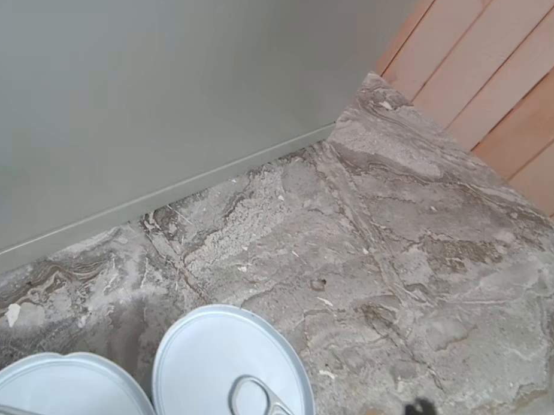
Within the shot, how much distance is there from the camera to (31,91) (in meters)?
0.15

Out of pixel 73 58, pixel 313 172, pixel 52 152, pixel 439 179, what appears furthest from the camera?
pixel 439 179

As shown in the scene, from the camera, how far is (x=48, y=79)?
150mm

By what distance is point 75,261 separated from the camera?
0.24 m

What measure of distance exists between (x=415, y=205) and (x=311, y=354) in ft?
0.80

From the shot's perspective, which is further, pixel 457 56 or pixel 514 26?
pixel 457 56

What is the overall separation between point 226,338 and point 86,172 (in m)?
0.11

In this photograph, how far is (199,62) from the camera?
8.55 inches

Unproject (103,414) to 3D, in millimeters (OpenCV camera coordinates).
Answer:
(-66, 74, 143)

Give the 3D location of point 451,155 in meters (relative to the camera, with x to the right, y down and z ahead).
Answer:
(0.225, -0.065, 0.607)

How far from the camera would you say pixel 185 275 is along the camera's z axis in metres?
0.27

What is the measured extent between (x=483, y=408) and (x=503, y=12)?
0.54m

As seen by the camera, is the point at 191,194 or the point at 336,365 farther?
the point at 191,194

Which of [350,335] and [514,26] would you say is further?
[514,26]

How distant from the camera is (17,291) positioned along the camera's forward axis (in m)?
0.21

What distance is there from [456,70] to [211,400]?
67.3cm

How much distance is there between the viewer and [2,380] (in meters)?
0.13

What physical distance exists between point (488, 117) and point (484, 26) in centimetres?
12.5

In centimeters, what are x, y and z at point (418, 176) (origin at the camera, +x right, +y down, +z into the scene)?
(15.8, -3.3, 52.3)

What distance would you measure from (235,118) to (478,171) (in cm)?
43.2

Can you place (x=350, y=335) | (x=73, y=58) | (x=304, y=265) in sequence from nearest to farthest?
(x=73, y=58)
(x=350, y=335)
(x=304, y=265)

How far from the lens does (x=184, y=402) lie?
0.16m

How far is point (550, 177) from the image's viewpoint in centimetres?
67.5
